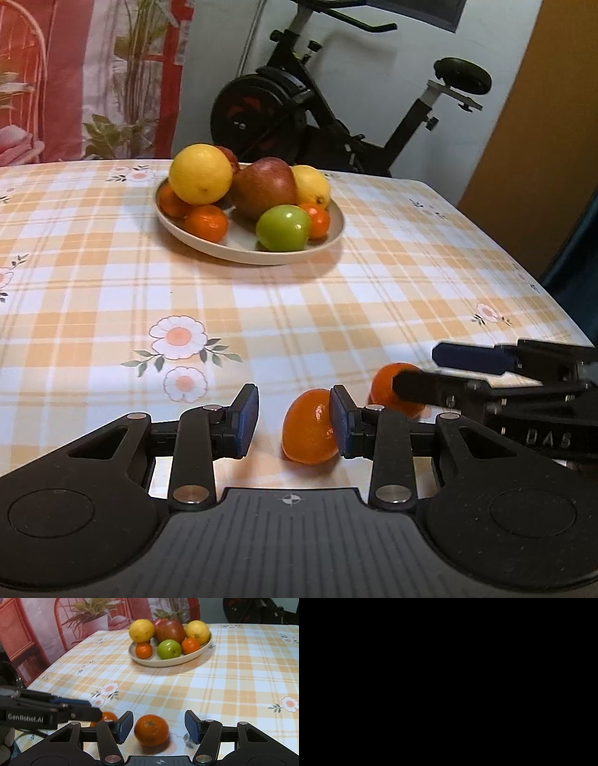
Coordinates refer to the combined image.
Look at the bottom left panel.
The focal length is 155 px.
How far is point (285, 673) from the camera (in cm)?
20.5
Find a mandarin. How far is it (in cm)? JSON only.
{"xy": [151, 730], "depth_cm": 15.8}
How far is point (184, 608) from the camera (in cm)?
96.6
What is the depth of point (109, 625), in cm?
78.0
